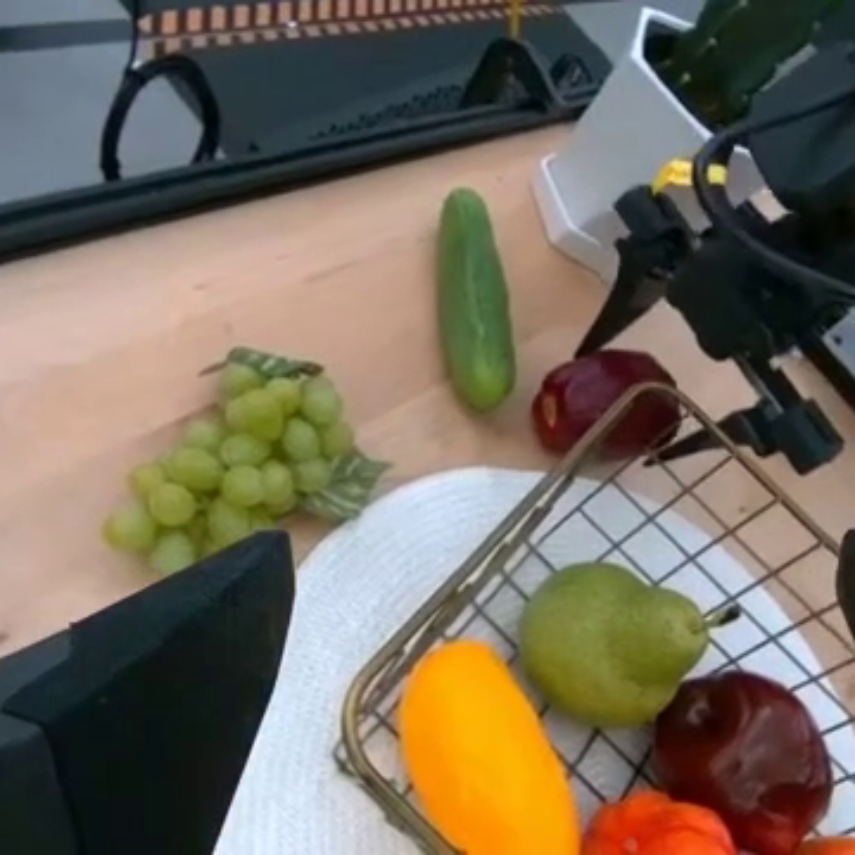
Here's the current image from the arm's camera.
If the image is given a quarter turn counterclockwise, would the cucumber end up below or above the pear?
A. above B. below
B. below
If this photo were mirrored top-to-bottom, would the pear appear on the left or right of the cucumber?
A. right B. left
A. right
Which of the cucumber or the pear leaves more empty space between itself and the top of the image?
A. the pear B. the cucumber
A. the pear
Which of the cucumber or the pear has the larger y coordinate if y increases downward in the image?
A. the cucumber B. the pear
B. the pear
